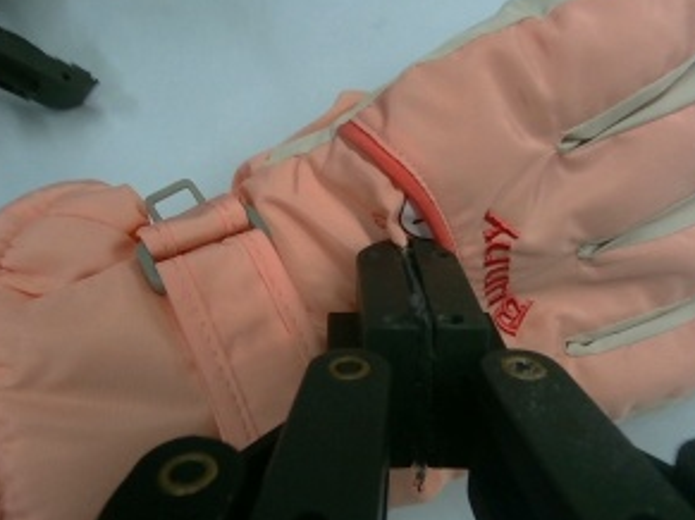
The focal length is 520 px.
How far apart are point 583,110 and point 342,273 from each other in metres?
0.071

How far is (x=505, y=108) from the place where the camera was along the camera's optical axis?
0.122m

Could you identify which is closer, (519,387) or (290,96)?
(519,387)

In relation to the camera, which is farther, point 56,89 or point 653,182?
point 56,89

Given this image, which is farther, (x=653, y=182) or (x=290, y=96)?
(x=290, y=96)

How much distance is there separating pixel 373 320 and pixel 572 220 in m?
0.066

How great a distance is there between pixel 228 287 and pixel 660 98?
119 mm

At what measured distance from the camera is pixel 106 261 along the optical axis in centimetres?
11.1

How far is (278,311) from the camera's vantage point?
106mm

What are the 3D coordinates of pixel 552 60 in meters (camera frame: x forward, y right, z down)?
(0.117, 0.047, -0.046)

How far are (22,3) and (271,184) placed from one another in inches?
8.09

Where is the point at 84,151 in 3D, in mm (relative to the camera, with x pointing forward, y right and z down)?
(214, -108, -45)

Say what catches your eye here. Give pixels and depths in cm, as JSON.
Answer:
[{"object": "pink glove", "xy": [323, 234], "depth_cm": 11.4}]

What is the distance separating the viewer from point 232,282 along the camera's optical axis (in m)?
0.107

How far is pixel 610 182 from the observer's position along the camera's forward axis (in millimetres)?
121

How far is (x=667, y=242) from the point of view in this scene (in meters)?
0.125

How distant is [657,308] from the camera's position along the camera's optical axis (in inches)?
5.50

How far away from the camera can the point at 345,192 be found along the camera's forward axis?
0.393 feet
